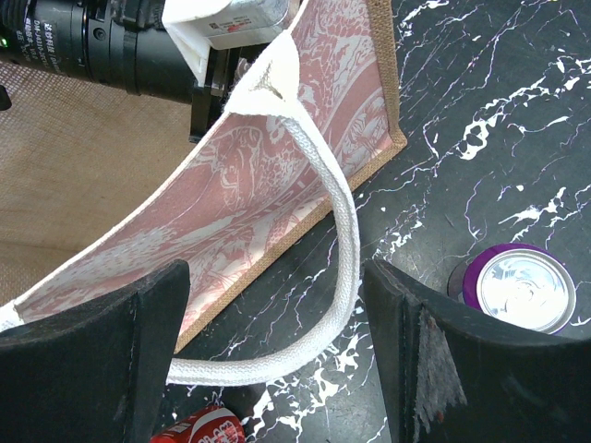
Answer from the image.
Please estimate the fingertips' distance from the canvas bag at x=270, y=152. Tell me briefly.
72 mm, roughly.
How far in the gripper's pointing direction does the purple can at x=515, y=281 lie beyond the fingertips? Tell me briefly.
Around 31 mm forward.
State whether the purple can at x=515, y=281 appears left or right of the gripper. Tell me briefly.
Going by the photo, right.
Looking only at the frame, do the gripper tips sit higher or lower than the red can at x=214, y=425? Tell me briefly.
The gripper tips are higher in the frame.
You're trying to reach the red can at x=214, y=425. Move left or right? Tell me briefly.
Left, that's it.
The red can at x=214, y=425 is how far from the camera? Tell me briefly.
Close to 334 mm.
